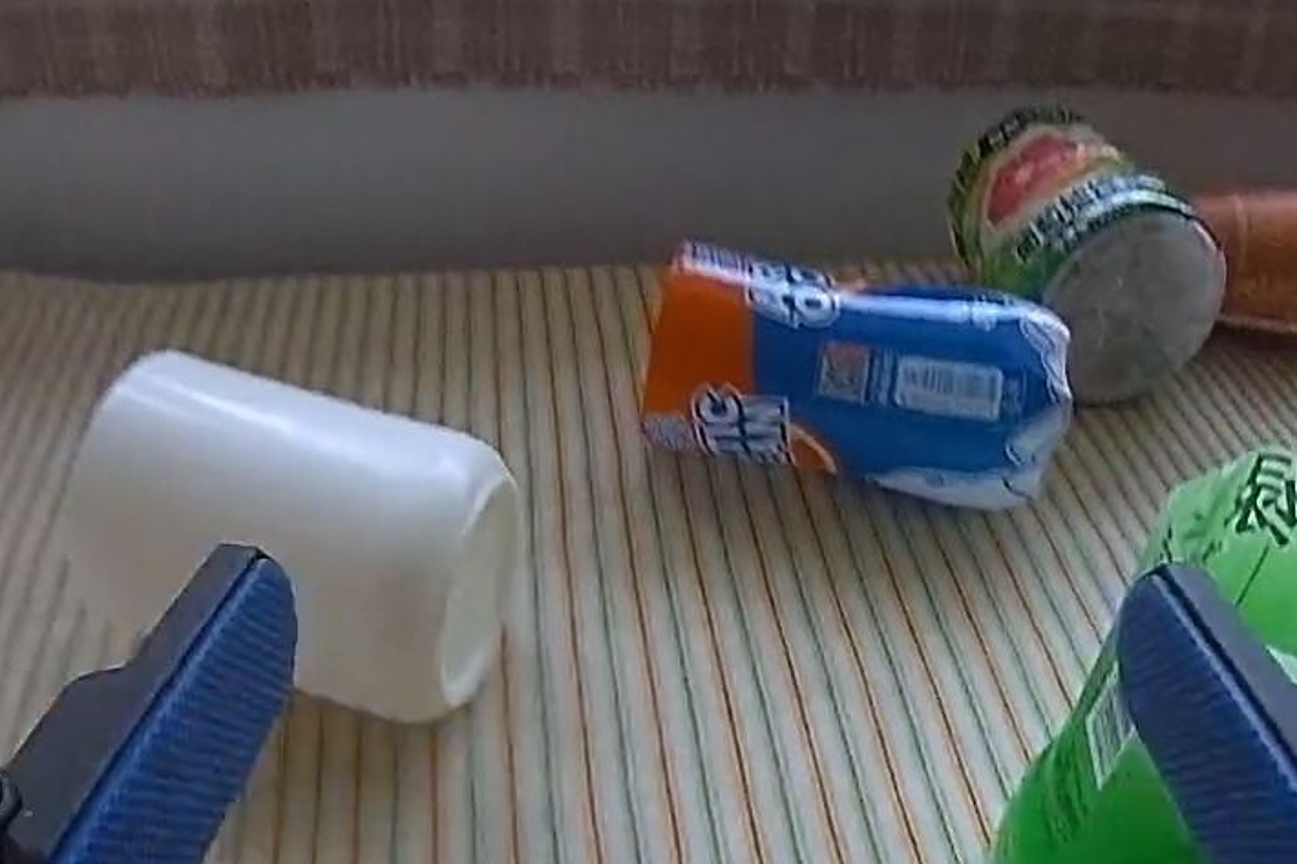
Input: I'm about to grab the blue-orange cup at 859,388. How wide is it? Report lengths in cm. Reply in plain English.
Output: Measured across, the blue-orange cup at 859,388 comes to 5.8 cm.
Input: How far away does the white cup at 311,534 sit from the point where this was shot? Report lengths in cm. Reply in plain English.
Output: The white cup at 311,534 is at a depth of 23.0 cm.
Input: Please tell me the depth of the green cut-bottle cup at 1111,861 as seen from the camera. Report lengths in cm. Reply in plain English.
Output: The green cut-bottle cup at 1111,861 appears at a camera distance of 18.2 cm.
